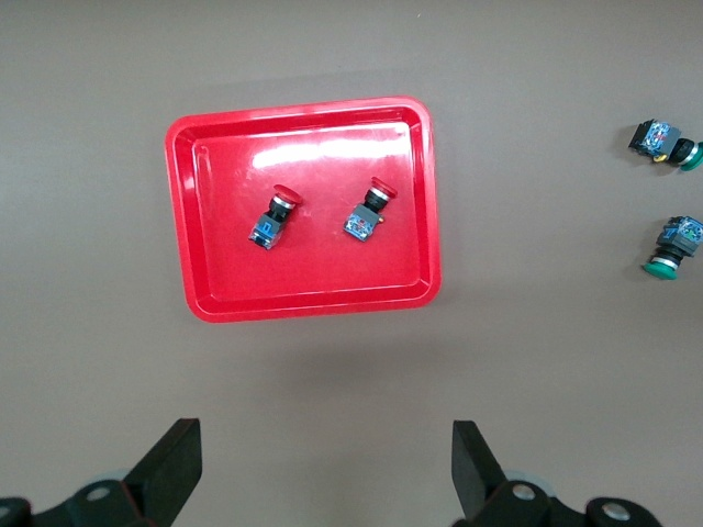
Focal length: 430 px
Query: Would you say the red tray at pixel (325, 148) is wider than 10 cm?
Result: Yes
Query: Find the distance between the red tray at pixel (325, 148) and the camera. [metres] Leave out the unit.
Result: 0.547
